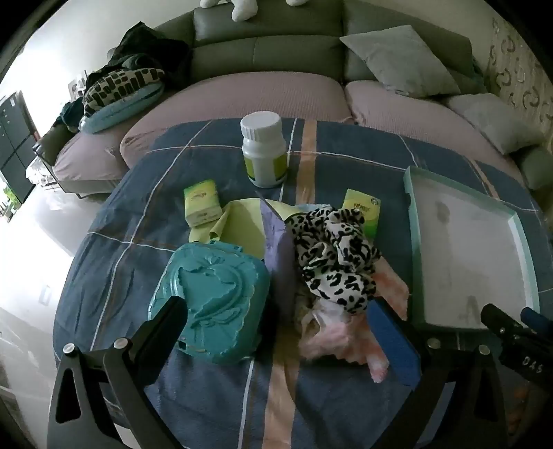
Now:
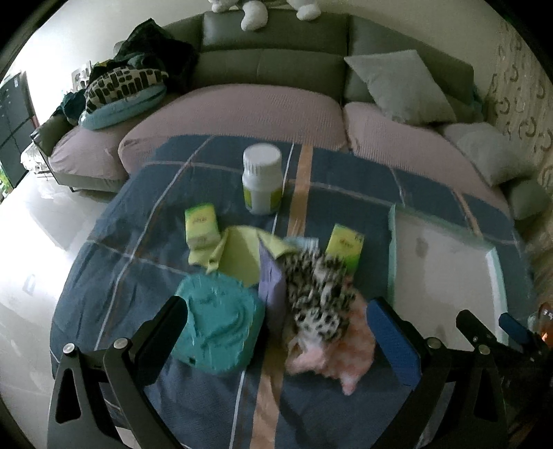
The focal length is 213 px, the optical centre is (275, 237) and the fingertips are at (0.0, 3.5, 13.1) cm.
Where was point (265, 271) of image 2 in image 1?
[268, 233]
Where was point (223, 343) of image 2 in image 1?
[218, 321]
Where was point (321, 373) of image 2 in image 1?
[344, 358]
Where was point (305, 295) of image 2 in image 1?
[317, 255]
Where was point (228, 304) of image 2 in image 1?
[224, 273]
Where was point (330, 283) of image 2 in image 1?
[348, 236]
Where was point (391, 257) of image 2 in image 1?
[412, 221]
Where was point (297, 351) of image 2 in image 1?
[313, 329]
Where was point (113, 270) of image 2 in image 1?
[111, 259]
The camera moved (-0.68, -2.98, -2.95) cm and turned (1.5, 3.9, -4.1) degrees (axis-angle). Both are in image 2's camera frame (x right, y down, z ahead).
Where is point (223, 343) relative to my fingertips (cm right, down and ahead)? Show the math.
Match in image 1: (218, 321)
Lens distortion: large, but it mostly cancels out here
Corrected for the turn = (218, 321) rotated by (-1.5, -3.9, 4.1) degrees = (195, 324)
Parallax in x = 195 - 223 = -28 px
Pixels from centre = 195 - 275 = -80 px
Depth = (focal length * move right - pixels from centre * move ahead) / parallax = (213 * (-0.68) - (-80) * (-2.95)) / (-28) = (-144.84 - 236) / (-28) = -380.84 / (-28) = 13.6 cm
Right of the camera: about -3.7 cm
Down from the camera: about 7.6 cm
From the fingertips = (right, down, depth) - fingertips = (-3.7, 7.6, 13.6) - (0.0, 3.5, 13.1) = (-3.7, 4.1, 0.5) cm
Between the fingers? no
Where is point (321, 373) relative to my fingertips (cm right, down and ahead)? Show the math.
Match in image 1: (344, 358)
Lens distortion: too large to triangulate
Depth: about 18.6 cm
Right of the camera: about 4.8 cm
Down from the camera: about 14.2 cm
From the fingertips = (right, down, depth) - fingertips = (4.8, 14.2, 18.6) - (0.0, 3.5, 13.1) = (4.8, 10.7, 5.5) cm
Between the fingers? no
